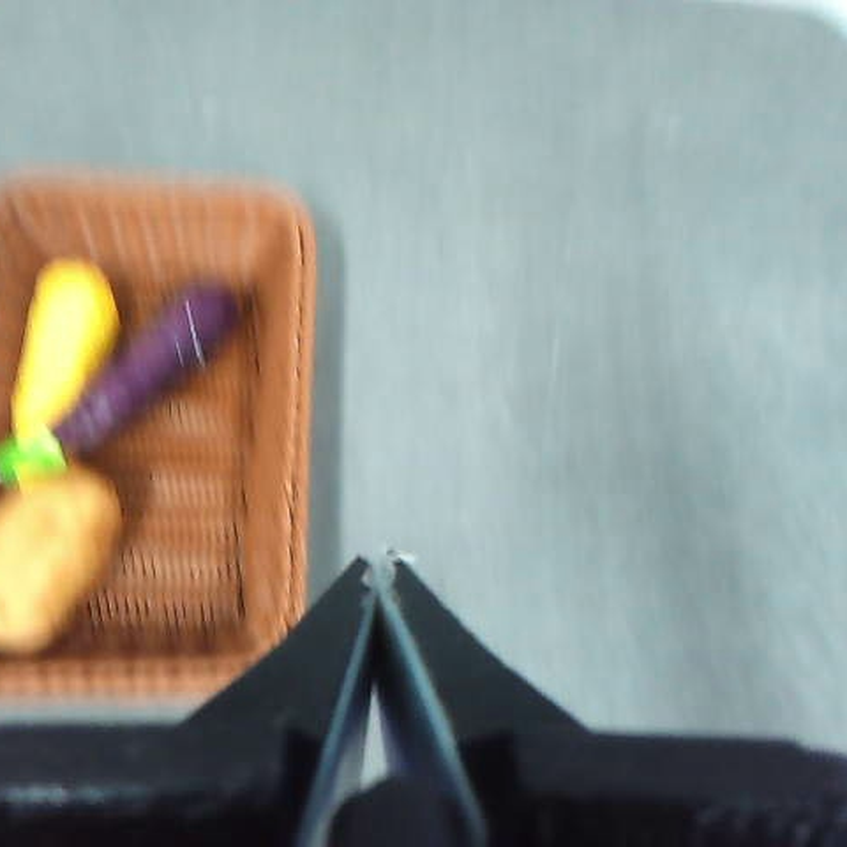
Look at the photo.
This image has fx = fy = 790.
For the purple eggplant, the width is 1.2 inches.
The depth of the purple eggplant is 17.4 inches.
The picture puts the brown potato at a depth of 15.4 inches.
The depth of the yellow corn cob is 17.7 inches.
